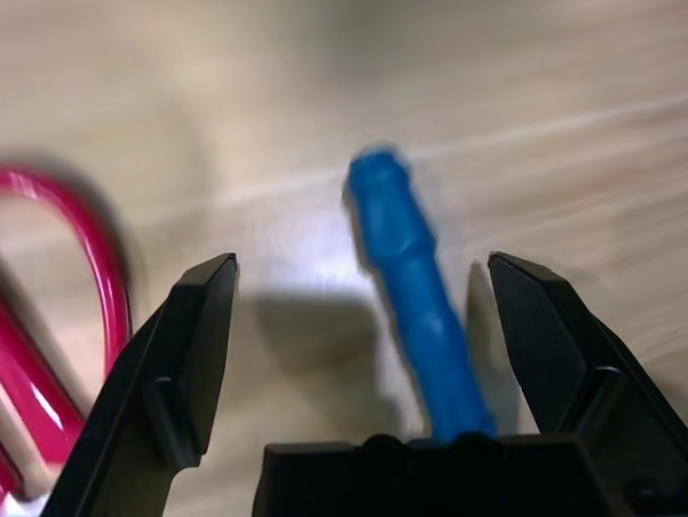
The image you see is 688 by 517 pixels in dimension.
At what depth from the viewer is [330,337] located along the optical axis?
0.456 ft

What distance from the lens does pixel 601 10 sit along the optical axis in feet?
0.507

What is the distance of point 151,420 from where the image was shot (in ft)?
0.232

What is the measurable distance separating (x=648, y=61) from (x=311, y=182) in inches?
4.88

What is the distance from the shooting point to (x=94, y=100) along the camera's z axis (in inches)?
5.78

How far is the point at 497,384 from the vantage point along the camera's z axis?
0.139 meters

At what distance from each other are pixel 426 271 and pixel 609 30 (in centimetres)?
11.1

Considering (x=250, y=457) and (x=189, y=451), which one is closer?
(x=189, y=451)

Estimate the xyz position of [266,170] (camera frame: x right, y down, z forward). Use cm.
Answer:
(-2.5, -2.8, 14.4)

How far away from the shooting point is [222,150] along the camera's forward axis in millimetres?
145

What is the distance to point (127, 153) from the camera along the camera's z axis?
0.145 meters

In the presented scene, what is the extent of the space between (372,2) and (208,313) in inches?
4.78

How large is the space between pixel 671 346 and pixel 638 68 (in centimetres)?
9.5

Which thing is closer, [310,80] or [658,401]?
[658,401]

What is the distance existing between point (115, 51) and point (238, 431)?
129mm

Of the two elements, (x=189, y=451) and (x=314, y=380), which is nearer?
(x=189, y=451)

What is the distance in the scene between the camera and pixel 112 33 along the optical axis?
0.487ft

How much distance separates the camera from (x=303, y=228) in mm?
142

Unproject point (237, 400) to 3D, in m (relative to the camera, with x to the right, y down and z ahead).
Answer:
(-0.032, 0.043, 0.137)

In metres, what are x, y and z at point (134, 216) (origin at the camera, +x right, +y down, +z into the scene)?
(-0.065, -0.013, 0.141)

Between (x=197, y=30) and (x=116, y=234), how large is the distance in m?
0.072
